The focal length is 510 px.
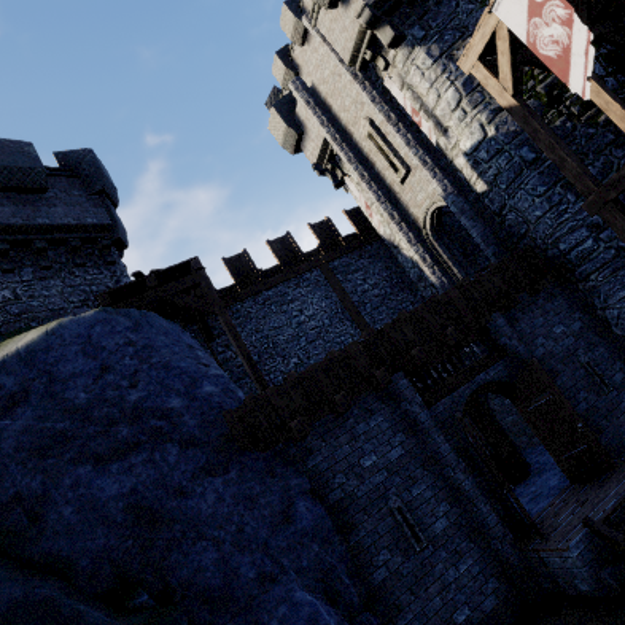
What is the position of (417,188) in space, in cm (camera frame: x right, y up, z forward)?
(357, 423, 1665)

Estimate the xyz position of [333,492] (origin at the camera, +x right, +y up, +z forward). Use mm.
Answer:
(417, -3287, 9852)

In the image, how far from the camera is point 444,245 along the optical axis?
17.3 metres

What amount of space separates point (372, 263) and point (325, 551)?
13342mm

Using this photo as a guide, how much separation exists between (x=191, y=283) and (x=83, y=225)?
4456 mm

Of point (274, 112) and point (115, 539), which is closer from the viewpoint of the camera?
point (115, 539)

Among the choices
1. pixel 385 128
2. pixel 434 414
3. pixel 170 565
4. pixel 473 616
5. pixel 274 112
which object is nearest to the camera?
pixel 170 565

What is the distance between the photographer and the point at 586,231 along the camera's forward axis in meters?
12.4

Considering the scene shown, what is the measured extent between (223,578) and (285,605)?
971mm

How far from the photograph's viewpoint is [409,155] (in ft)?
50.7

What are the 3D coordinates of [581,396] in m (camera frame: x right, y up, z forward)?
(6.27, -1.90, 11.78)

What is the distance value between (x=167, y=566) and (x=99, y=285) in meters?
10.3

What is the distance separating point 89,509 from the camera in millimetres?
8436

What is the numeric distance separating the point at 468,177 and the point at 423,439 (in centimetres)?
806

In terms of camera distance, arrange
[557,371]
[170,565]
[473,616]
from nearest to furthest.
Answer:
[170,565] < [473,616] < [557,371]

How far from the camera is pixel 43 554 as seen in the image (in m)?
7.91

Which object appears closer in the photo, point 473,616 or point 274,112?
point 473,616

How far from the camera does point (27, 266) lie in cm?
1488

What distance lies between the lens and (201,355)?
11884mm

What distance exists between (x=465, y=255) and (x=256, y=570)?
13090 millimetres

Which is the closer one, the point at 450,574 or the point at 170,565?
the point at 170,565

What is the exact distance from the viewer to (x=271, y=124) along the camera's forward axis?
70.8 feet

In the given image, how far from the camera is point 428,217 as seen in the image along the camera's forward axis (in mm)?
16806
